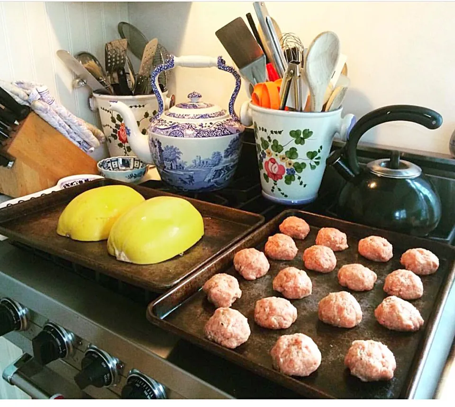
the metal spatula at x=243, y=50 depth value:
48.9 in
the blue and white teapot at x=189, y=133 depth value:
48.2 in
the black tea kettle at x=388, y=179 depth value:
43.2 in
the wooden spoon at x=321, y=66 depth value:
43.2 in
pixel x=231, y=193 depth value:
51.4 in
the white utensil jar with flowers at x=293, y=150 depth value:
46.4 in
